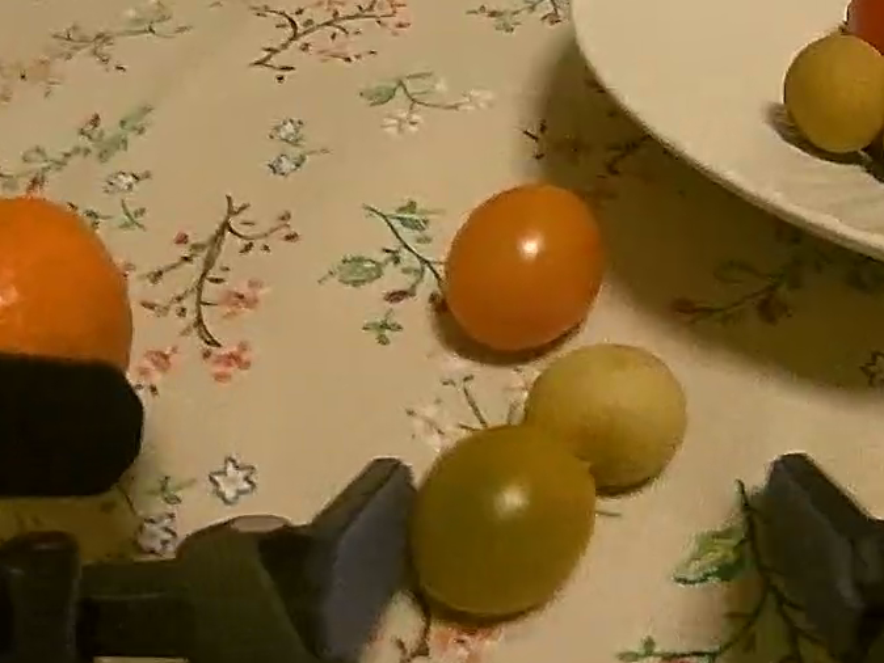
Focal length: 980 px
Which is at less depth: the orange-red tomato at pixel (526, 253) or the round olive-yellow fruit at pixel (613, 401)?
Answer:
The nearer one is the round olive-yellow fruit.
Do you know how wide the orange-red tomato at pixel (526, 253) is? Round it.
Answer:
3 cm, roughly.
